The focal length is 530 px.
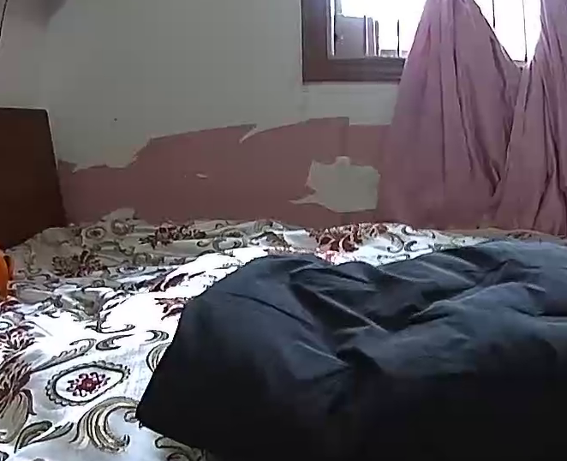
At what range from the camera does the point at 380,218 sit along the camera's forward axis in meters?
1.58

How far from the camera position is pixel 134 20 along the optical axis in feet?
5.54

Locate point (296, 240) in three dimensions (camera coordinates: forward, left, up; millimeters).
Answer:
(1289, -32, -24)

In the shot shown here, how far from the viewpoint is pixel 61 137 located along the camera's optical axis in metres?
1.78

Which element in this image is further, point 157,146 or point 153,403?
point 157,146

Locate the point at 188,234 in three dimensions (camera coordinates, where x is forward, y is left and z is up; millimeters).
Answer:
(1397, 249, -5)

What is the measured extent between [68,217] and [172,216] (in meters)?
0.41

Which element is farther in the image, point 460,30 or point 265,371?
point 460,30

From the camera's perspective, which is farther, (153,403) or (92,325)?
(92,325)

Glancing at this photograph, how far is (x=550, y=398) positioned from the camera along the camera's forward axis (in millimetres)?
277

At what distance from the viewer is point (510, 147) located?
142.6 cm

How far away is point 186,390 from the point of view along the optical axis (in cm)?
31.2

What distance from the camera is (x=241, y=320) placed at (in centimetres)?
34.9

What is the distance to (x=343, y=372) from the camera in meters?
0.32

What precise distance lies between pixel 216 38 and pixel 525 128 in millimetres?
976

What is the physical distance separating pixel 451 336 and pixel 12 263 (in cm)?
112.4

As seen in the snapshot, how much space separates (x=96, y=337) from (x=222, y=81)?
4.219ft

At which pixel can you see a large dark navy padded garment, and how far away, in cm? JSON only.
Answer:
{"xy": [490, 364], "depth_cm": 29.3}
